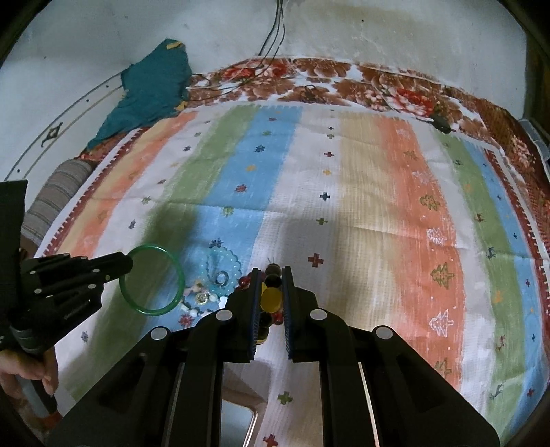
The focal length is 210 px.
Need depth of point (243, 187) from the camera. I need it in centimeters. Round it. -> 36 cm
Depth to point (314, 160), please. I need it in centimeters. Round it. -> 38 cm
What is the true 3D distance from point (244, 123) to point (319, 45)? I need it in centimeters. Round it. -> 52 cm
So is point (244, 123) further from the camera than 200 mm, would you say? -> Yes
